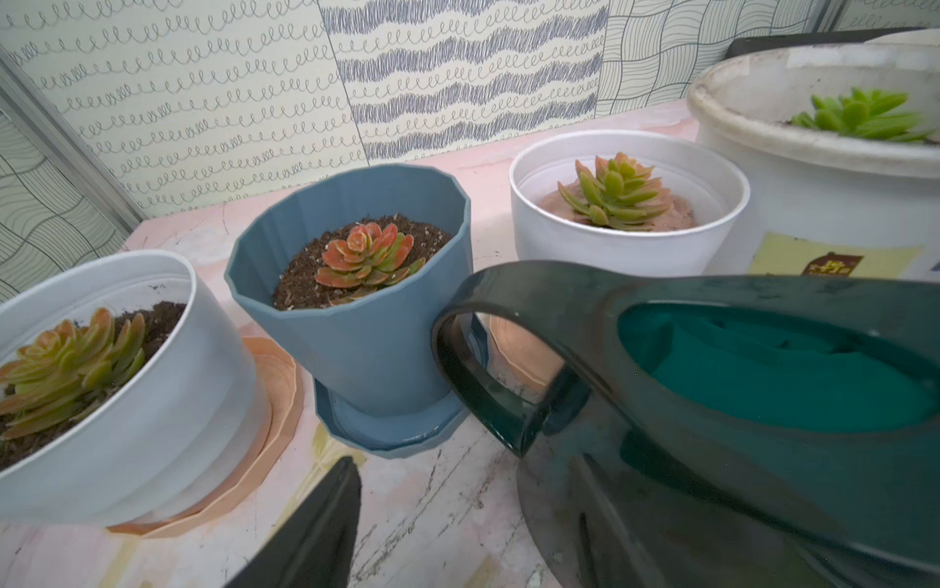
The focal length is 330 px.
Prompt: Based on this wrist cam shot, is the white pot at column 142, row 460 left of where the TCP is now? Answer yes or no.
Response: yes

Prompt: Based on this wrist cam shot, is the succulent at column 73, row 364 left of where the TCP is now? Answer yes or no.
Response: yes

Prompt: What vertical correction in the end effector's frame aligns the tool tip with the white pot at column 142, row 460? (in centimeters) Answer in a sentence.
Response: The up/down offset of the white pot at column 142, row 460 from the tool axis, in the gripper's frame, is 4.8cm down.

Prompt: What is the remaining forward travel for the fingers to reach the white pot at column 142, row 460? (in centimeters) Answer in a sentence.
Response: The along-axis distance from the fingertips to the white pot at column 142, row 460 works out to 3.9cm.

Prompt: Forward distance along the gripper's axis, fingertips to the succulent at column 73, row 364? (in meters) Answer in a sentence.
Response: Along the tool axis, the succulent at column 73, row 364 sits beyond the tool tip by 0.065m.

